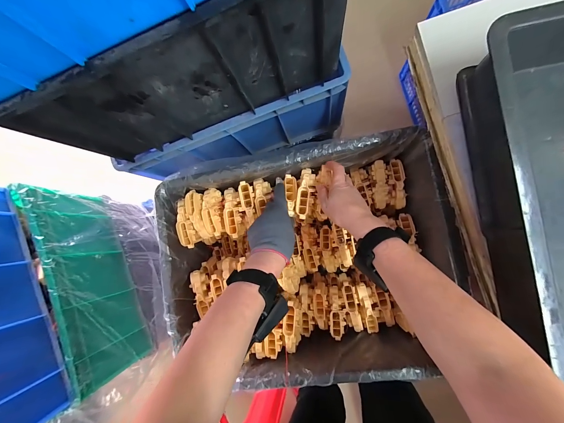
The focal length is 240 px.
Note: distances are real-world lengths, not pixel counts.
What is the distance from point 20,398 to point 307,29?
0.748 meters

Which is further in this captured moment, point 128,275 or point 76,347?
point 128,275

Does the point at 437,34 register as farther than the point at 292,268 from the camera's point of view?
No

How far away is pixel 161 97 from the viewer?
36.3 centimetres

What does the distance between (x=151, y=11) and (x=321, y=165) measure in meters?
0.336

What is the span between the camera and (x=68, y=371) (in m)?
0.484

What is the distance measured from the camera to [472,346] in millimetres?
220

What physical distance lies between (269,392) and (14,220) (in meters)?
0.847

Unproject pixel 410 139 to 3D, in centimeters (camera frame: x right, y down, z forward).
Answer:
(22.5, -12.6, 42.4)

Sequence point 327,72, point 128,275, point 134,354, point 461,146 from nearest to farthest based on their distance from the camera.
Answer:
point 461,146 < point 327,72 < point 134,354 < point 128,275

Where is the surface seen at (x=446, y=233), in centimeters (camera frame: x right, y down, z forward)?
(27.5, 3.8, 40.4)

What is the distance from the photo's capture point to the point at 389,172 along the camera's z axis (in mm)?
513

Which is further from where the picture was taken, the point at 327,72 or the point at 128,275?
the point at 128,275

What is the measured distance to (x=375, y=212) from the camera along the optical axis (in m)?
0.577

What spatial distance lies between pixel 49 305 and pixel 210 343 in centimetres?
49.4

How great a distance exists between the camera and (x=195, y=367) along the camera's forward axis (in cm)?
22.8

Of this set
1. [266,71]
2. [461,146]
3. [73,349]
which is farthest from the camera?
[73,349]

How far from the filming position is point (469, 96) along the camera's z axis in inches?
12.48

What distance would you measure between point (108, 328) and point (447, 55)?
0.849 metres

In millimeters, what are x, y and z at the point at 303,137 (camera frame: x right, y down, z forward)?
(59, -207, 678)

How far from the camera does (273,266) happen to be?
1.100 feet

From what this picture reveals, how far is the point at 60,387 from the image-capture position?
483 millimetres

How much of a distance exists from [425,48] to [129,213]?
825 millimetres
